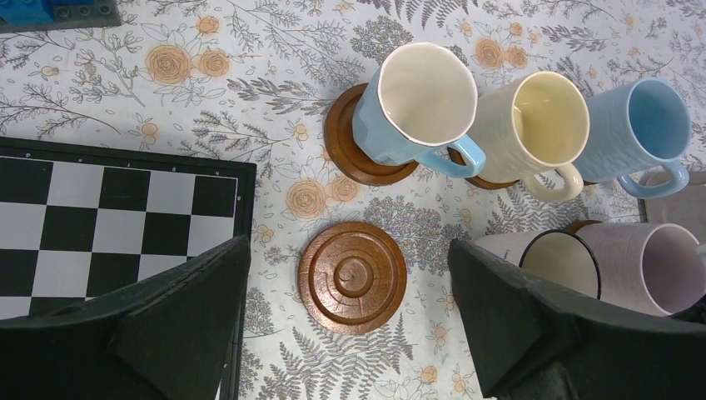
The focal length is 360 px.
From the wrist camera, does the light blue cup @ (415,108) show up left or right of the gripper? I'm going with right.
distance from fingertips to the orange-brown coaster @ (351,274)? Roughly 8.3 inches.
How much more forward travel do the fingers need to be level with the light blue cup @ (415,108)? Approximately 8.2 inches.
